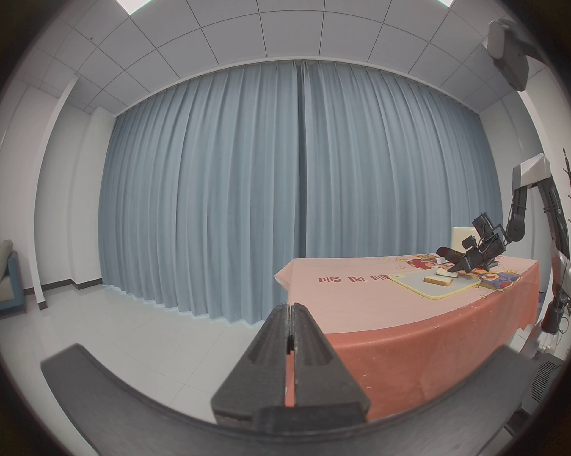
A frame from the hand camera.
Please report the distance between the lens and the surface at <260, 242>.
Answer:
128.2cm
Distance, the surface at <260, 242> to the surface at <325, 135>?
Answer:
110.9cm
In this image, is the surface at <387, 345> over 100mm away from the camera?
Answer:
yes
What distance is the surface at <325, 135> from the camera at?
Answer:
123.1cm
